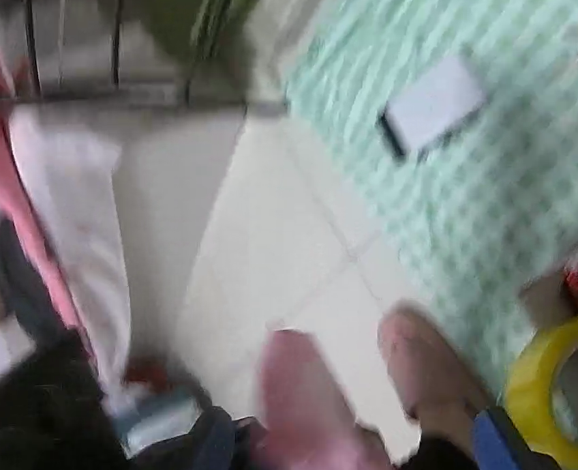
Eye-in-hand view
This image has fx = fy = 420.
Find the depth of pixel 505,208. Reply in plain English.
Looks like 36.2 cm.
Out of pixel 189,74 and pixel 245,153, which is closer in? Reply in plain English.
Pixel 189,74 is closer.
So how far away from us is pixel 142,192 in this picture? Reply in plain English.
Approximately 75.9 cm.
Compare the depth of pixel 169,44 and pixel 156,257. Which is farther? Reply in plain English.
It would be pixel 156,257.
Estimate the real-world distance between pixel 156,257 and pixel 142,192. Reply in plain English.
29.5 cm or so.
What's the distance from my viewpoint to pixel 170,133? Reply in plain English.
Around 67.1 cm.
